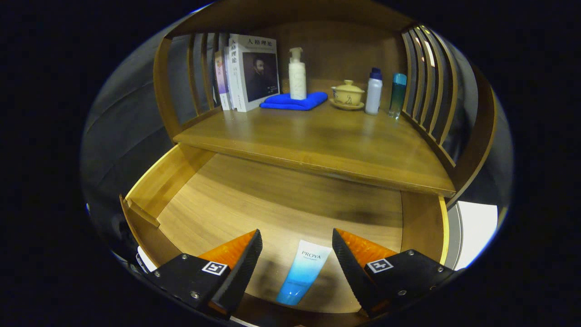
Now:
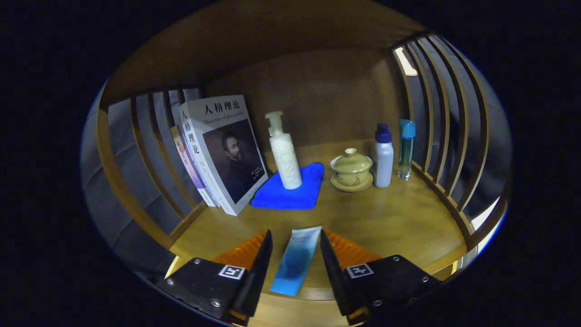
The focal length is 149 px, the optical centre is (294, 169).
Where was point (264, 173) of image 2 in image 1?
[277, 92]
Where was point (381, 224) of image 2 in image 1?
[360, 126]
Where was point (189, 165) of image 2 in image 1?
[221, 75]
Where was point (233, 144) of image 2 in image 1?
[260, 64]
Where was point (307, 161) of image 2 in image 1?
[315, 89]
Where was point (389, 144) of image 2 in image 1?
[379, 81]
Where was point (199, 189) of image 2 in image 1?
[222, 94]
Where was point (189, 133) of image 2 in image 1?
[233, 51]
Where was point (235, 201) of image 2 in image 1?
[249, 100]
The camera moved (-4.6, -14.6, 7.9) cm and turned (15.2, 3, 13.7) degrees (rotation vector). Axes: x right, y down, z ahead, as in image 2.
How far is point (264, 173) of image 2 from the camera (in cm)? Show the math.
Same point in image 1: (277, 92)
Lens distortion: too large to triangulate
Depth ≈ 39.1 cm
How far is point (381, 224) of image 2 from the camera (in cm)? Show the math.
Same point in image 1: (360, 126)
Lens distortion: too large to triangulate
Depth ≈ 18.9 cm
